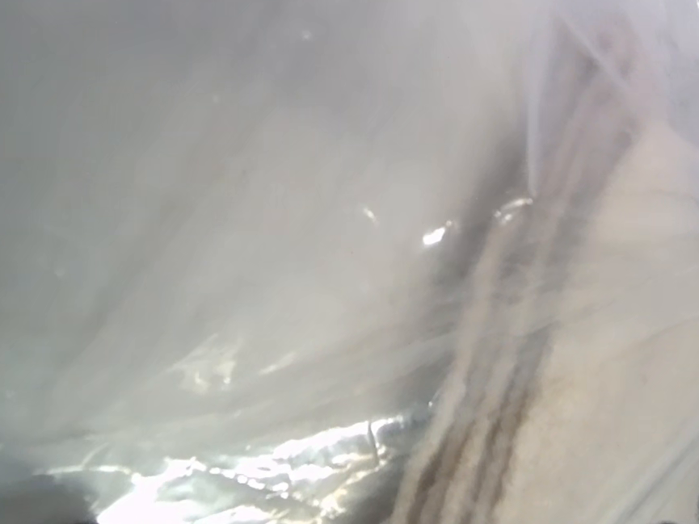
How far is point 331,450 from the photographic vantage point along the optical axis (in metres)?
0.131

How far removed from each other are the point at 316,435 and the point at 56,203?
2.89 inches

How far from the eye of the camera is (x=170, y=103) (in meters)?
0.091

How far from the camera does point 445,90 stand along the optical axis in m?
0.133

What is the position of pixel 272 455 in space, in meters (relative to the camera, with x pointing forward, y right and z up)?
(0.121, -0.016, -0.040)

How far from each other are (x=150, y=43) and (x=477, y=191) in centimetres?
9.4

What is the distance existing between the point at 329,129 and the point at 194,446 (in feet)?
0.213

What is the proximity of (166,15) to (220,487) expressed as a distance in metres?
0.084

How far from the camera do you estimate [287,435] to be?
12.3cm

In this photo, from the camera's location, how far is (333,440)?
13.1 cm

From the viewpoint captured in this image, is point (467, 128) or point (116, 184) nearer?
point (116, 184)

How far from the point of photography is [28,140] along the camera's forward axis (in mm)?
78

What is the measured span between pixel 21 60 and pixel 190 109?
0.082 feet

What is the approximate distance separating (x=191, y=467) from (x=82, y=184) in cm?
5.5

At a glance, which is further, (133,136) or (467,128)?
(467,128)

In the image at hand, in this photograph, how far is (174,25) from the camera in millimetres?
88

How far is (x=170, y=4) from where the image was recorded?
0.087 meters

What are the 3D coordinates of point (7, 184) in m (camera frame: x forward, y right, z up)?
(0.078, -0.047, 0.010)

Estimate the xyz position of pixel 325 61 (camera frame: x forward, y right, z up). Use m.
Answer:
(0.109, -0.005, 0.038)

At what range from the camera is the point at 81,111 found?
0.082m
